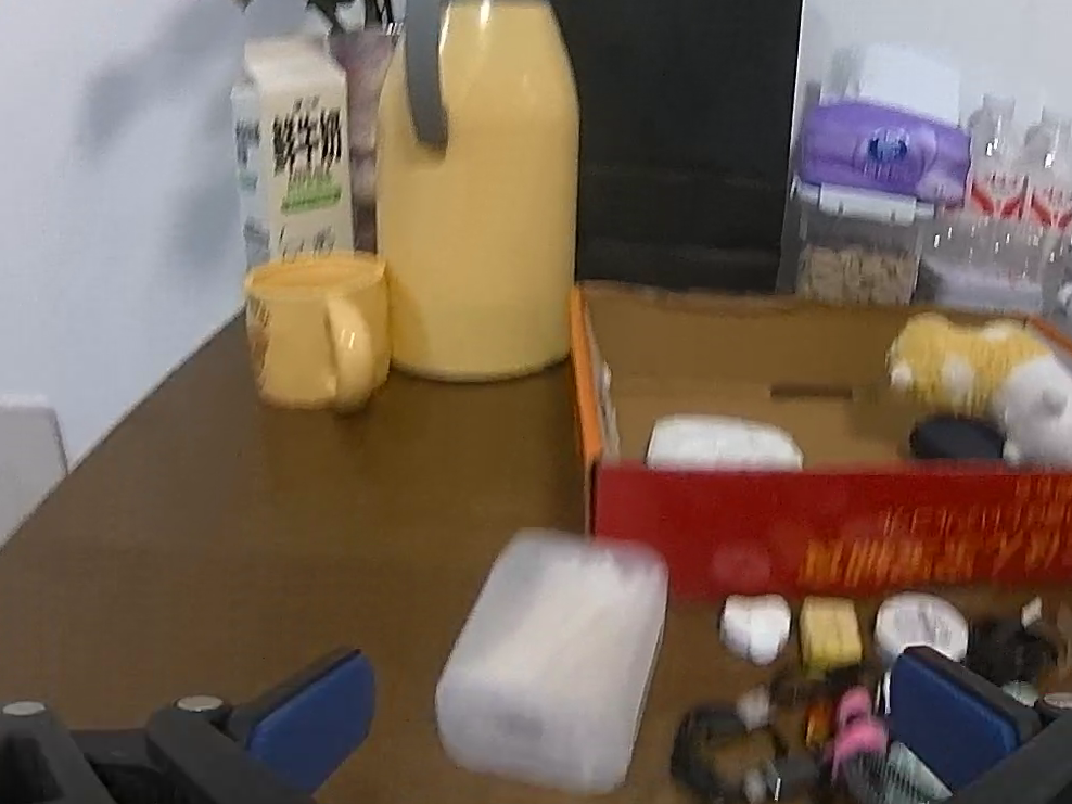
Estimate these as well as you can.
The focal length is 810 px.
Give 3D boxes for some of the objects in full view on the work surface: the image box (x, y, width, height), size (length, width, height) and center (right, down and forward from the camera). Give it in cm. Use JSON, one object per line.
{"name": "white plastic box", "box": [436, 531, 231, 262], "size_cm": [8.0, 6.2, 4.4], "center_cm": [0.8, 9.1, 26.9]}

